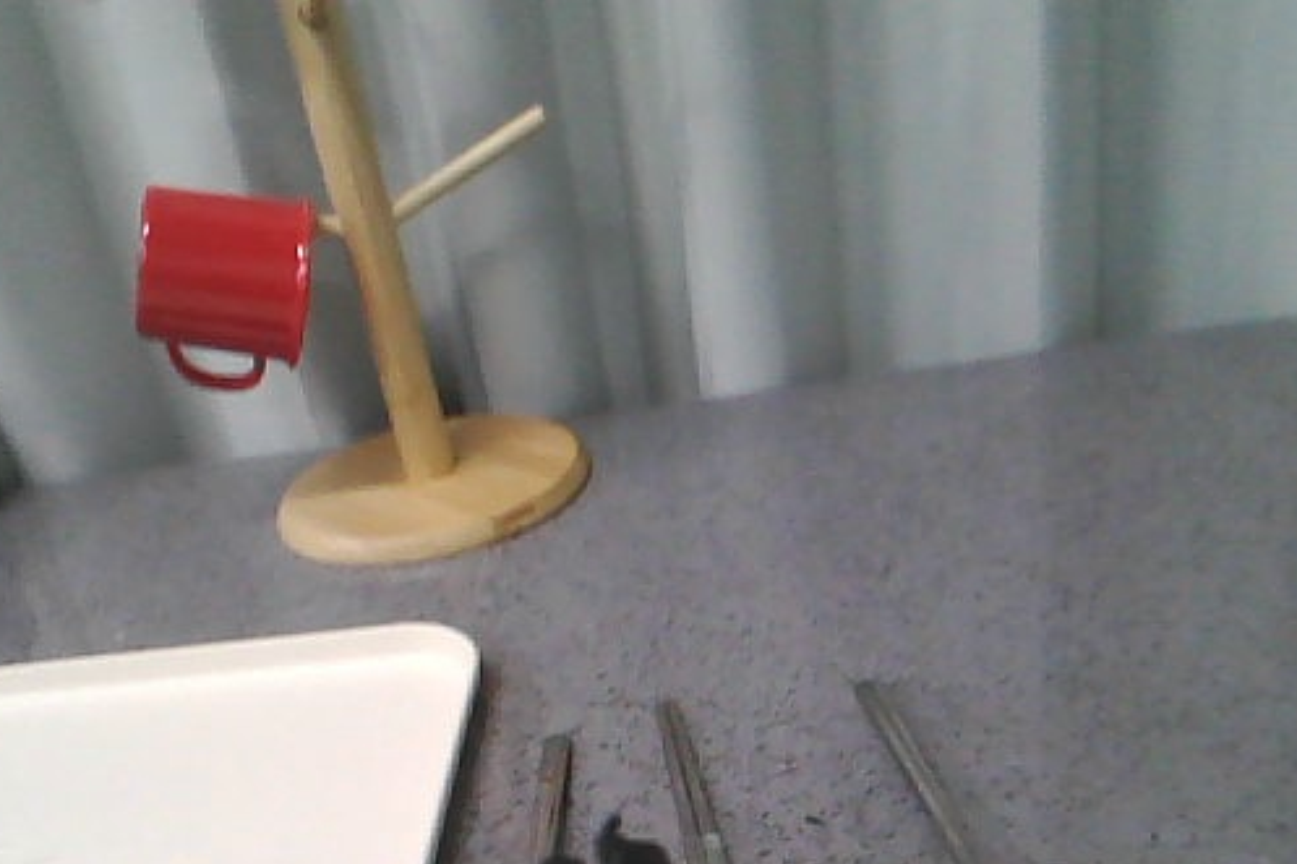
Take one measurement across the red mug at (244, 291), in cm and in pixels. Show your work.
Actual size ≈ 6.7 cm
Opposite edges: (138, 283), (310, 296)
Size in the image = √((310 − 138)² + (296 − 283)²) = 172 px
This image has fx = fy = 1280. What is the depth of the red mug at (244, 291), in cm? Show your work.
Depth = focal length × actual size ÷ size in the image = 1280 × 6.7 ÷ 172 = 49.9 cm
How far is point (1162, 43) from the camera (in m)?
0.592
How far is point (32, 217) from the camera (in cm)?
67.0
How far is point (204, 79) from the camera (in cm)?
61.0
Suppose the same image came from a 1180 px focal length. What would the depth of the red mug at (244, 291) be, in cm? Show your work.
Depth = focal length × actual size ÷ size in the image = 1180 × 6.7 ÷ 172 = 46.0 cm
